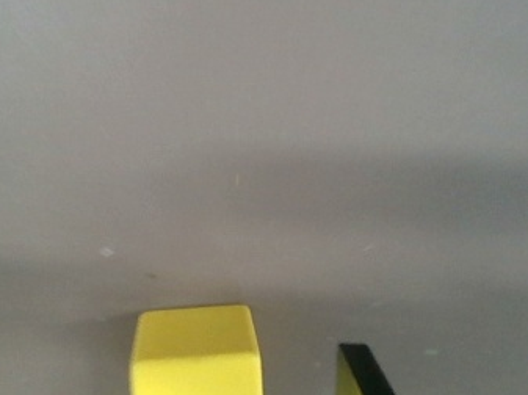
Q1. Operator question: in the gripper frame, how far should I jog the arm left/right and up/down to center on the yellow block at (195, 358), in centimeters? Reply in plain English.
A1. In the gripper frame, pointing the fingers straight at the yellow block at (195, 358) calls for a shift of 0.8 cm to the right and 2.9 cm down.

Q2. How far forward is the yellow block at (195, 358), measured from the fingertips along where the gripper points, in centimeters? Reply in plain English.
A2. The approach-axis offset between the TCP and the yellow block at (195, 358) is 5.8 cm.

